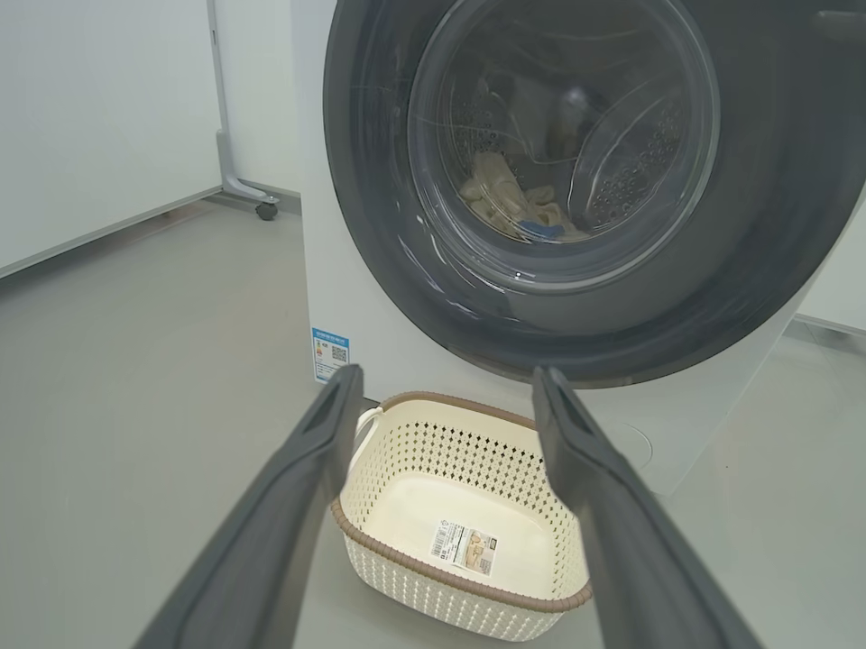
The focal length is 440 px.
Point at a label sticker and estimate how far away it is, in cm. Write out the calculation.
Pixel: (462, 543)
Edges: (434, 537), (493, 556)
Size in pixels = √((493 - 434)² + (556 - 537)²) = 62 px
Physical size ≈ 7.9 cm
Distance from the camera = focal length × physical size / size in pixels = 440 × 7.9 / 62 = 56.1 cm
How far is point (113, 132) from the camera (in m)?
1.048
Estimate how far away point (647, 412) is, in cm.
57.4
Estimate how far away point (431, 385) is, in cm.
67.9
